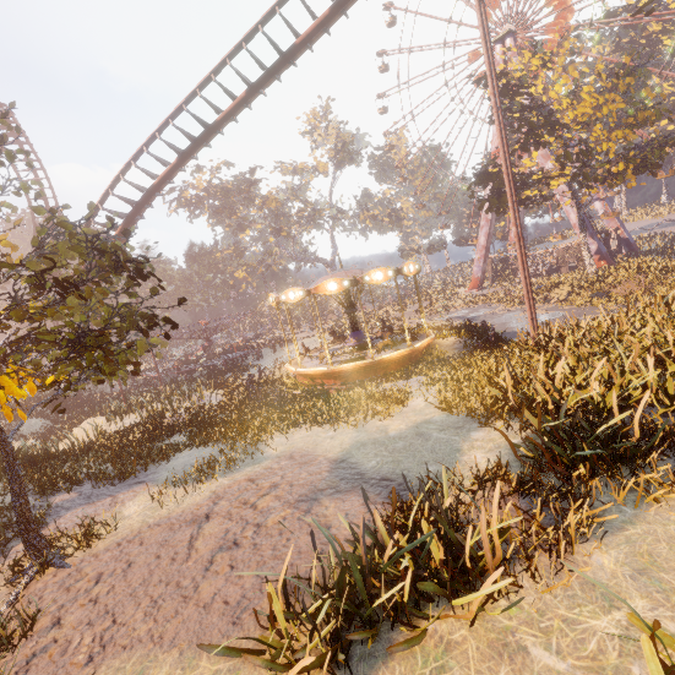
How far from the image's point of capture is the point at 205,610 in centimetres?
512

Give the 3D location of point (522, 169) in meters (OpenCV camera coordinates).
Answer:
(13.66, -12.38, 28.35)

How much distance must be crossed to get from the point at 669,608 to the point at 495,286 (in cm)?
4579

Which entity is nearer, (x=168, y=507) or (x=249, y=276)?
(x=168, y=507)

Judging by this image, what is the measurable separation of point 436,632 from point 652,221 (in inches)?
3387

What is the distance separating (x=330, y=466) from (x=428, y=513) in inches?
121

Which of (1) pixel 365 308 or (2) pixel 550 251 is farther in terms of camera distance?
(1) pixel 365 308

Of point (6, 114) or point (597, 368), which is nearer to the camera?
point (6, 114)

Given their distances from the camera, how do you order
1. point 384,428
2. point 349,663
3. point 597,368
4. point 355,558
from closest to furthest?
point 349,663 < point 355,558 < point 597,368 < point 384,428

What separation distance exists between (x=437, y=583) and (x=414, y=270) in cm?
1516

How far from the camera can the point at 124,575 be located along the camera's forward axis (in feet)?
20.5

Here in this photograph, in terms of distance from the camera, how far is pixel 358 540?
177 inches

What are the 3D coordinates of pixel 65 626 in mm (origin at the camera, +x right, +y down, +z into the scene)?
(-3631, 3864, 5411)

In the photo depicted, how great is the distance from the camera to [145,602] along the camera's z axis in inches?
218

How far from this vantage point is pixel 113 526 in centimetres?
790

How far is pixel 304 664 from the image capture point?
3.36 meters

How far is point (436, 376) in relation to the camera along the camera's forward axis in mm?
12836

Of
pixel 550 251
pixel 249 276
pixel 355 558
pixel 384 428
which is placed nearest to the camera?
pixel 355 558

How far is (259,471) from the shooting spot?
29.0 ft

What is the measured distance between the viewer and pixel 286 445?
32.6 feet

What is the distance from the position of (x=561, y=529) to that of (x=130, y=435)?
16.8m

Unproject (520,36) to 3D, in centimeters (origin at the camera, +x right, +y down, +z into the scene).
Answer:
(2070, -3413, 4323)

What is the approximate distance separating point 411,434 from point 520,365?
506cm
